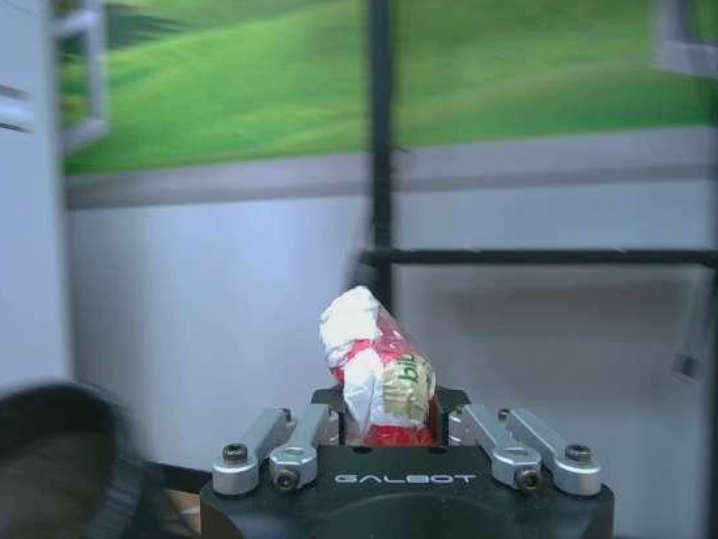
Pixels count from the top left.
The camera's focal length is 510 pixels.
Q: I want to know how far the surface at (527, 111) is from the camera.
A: 91.4 cm
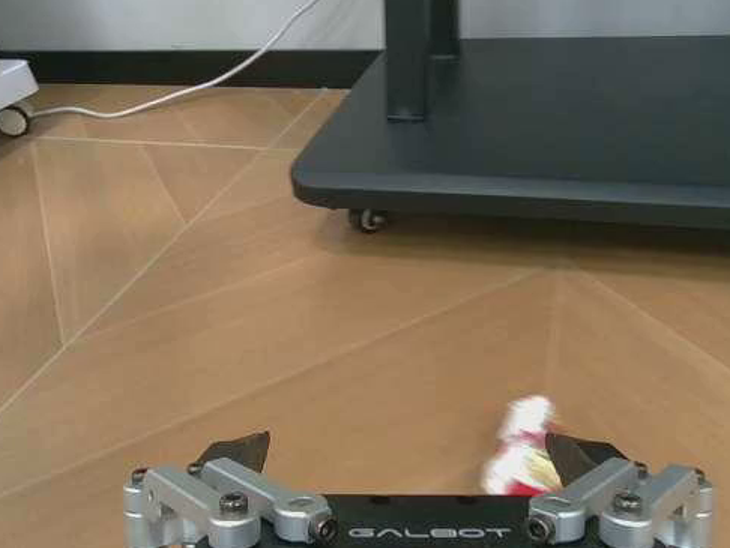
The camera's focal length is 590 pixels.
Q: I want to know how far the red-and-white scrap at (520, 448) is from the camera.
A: 32.0 cm
